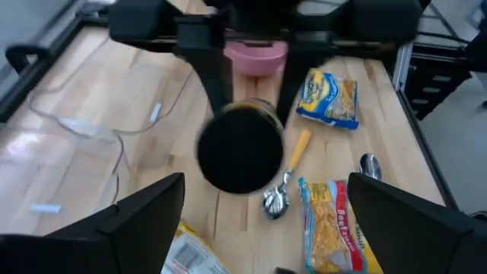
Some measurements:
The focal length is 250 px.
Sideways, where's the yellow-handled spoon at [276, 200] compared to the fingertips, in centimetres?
3.3 centimetres right.
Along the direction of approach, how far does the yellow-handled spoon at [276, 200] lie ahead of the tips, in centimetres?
20.3 centimetres.
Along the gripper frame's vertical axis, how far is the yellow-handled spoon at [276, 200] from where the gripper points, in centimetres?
14.6 centimetres down.
